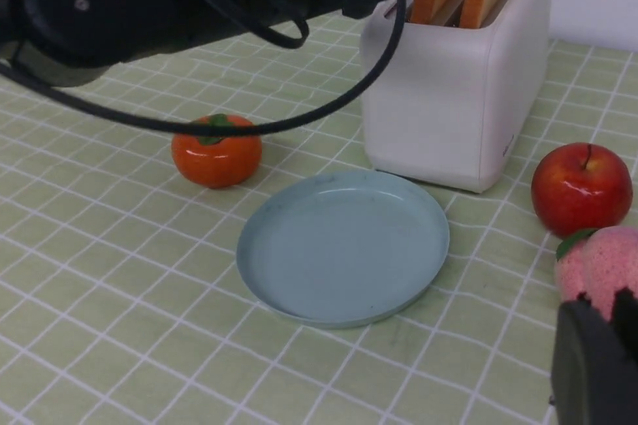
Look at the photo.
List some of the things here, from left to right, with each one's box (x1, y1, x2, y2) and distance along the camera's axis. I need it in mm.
- orange-red tomato: [171, 114, 263, 189]; 578 mm
- blue-gray plate: [236, 170, 449, 328]; 524 mm
- red apple: [531, 142, 633, 239]; 468 mm

